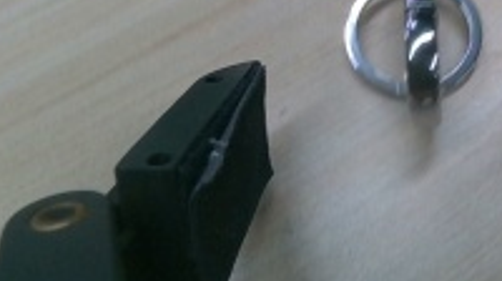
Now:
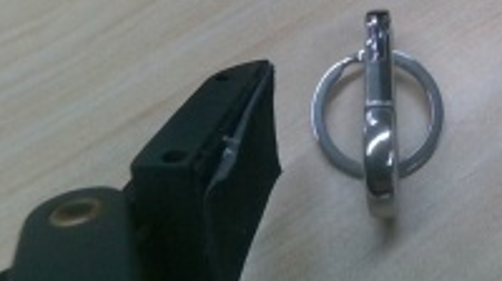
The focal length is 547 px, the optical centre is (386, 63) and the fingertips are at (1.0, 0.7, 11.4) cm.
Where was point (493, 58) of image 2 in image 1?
out of view
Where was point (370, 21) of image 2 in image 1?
out of view
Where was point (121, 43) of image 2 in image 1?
out of view
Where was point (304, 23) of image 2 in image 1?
out of view
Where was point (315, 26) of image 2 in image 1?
out of view
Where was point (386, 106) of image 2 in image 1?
[426, 7]
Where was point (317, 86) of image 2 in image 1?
[350, 10]
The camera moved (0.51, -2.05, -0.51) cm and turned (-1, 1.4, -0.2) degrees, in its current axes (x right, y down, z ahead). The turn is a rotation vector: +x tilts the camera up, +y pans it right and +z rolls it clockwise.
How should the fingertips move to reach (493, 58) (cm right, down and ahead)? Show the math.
In image 1: out of view, so can't triangulate
Estimated depth ≈ 14.0 cm
Right of the camera = (x - centre x) · depth / focal length = (493 - 386) · 14.0 / 547 = 2.7 cm
Down from the camera = (y - centre y) · depth / focal length = (58 - 63) · 14.0 / 547 = -0.1 cm
From the fingertips = (right, down, depth) - fingertips = (2.7, -0.1, 14.0) - (1.0, 0.7, 11.4) = (1.7, -0.8, 2.6) cm
Between the fingers? no
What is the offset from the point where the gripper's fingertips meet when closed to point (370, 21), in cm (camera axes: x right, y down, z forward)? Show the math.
In image 1: out of view, so can't triangulate
Estimated depth ≈ 12.1 cm
Right of the camera = (x - centre x) · depth / focal length = (370 - 386) · 12.1 / 547 = -0.4 cm
Down from the camera = (y - centre y) · depth / focal length = (21 - 63) · 12.1 / 547 = -0.9 cm
From the fingertips = (right, down, depth) - fingertips = (-0.4, -0.9, 12.1) - (1.0, 0.7, 11.4) = (-1.4, -1.6, 0.7) cm
Between the fingers? maybe
